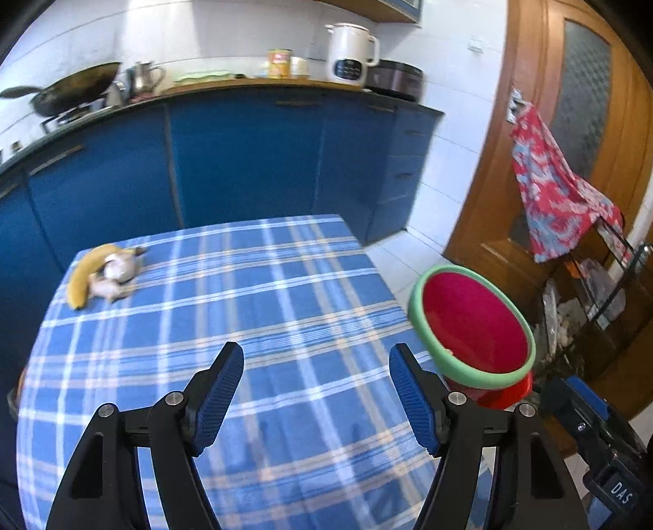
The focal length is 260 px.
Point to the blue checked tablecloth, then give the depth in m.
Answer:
(258, 319), 0.288 m

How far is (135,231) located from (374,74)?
124.6 cm

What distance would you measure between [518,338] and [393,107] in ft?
3.07

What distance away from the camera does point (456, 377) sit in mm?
283

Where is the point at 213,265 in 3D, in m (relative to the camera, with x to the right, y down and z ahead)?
(-0.164, -0.001, 0.349)

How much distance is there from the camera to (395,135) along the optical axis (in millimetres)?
997

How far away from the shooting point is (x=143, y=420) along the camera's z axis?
0.190 feet

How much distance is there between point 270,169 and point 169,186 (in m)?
0.30

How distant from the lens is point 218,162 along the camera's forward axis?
1.945 ft

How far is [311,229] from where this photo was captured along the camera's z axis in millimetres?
450

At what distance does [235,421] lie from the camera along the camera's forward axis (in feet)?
0.63

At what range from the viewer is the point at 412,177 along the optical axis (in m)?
1.28

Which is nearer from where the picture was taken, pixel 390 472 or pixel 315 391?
pixel 390 472

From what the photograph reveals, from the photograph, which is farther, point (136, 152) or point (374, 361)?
point (136, 152)

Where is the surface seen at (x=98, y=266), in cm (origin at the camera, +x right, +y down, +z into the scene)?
(-36.8, -0.5, 29.4)

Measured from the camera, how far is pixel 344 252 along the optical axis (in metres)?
0.41

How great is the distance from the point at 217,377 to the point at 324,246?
1.126ft

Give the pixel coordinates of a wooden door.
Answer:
(574,120)

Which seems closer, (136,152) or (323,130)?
(136,152)
